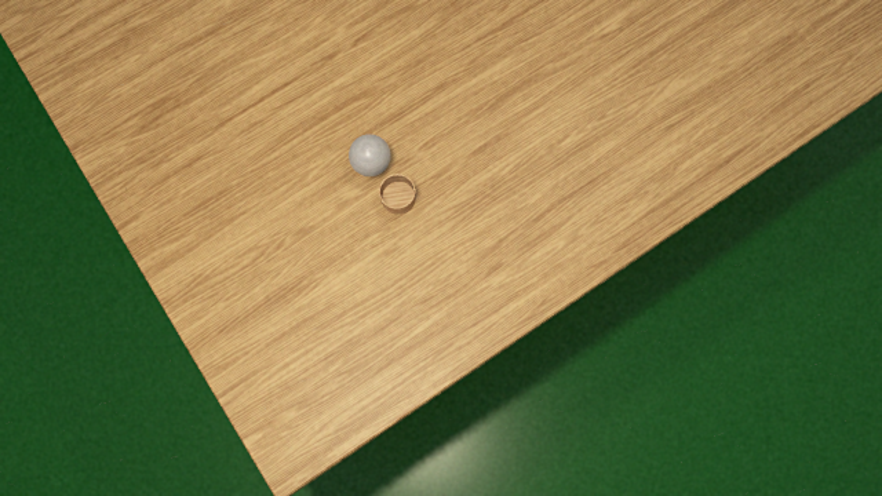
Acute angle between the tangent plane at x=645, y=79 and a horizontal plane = 0 degrees
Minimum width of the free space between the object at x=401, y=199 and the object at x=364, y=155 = 11 millimeters
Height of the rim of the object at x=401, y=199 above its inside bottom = 24 millimeters
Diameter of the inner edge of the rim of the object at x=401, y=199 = 45 millimeters
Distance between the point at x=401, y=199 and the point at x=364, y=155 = 82 millimeters
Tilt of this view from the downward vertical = 14 degrees
